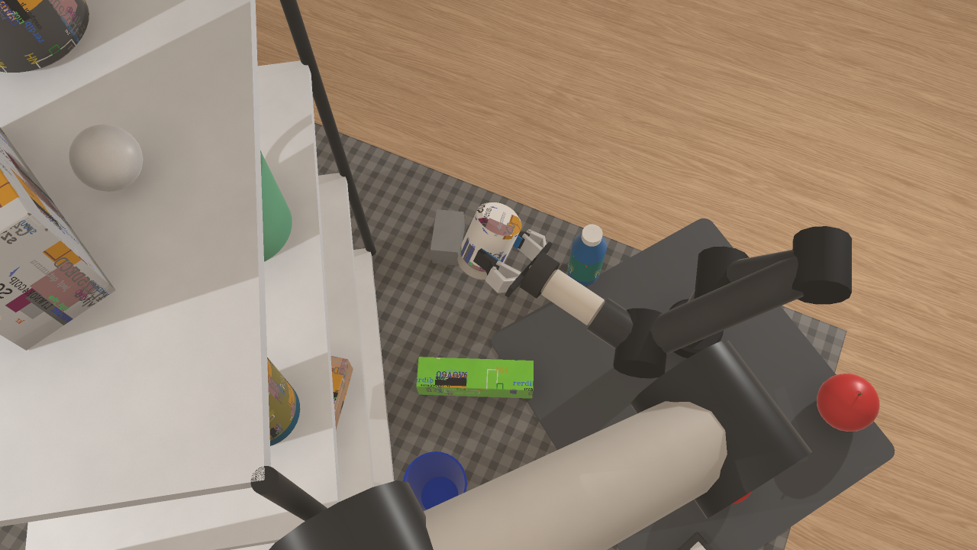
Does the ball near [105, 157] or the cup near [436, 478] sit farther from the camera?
cup
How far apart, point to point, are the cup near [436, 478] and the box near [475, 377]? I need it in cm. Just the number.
15.4
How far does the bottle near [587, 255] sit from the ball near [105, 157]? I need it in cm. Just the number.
77.3
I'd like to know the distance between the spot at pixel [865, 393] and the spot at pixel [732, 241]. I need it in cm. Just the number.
105.7
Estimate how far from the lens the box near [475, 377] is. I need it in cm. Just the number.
113.2
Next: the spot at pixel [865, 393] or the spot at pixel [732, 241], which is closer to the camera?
spot at pixel [865, 393]
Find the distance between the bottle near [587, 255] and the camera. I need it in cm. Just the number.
115.1
